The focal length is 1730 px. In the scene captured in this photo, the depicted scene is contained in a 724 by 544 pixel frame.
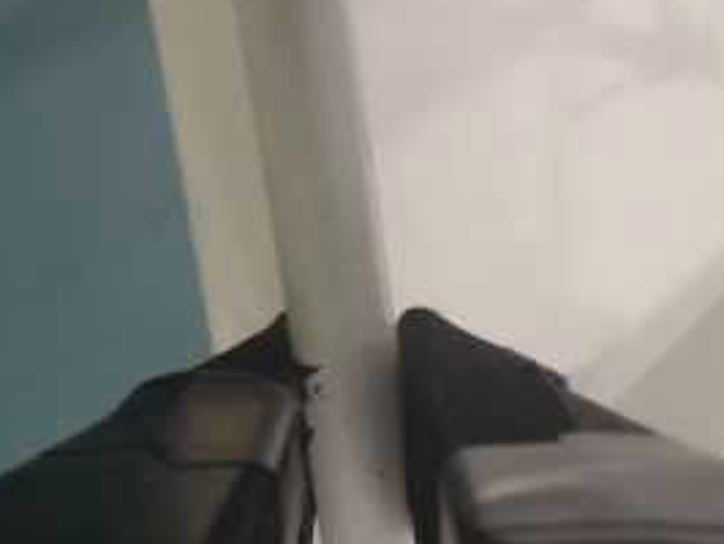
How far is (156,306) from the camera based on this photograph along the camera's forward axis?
1.909 ft

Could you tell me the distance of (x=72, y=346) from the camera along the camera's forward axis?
55.0 cm

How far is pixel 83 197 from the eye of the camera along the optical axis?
540mm

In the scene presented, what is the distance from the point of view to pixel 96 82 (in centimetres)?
53.3

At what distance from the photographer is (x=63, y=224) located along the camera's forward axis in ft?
1.756

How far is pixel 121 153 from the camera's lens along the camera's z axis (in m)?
0.549

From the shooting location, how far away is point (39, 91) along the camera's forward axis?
51.4cm

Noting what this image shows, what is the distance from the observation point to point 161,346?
1.928ft
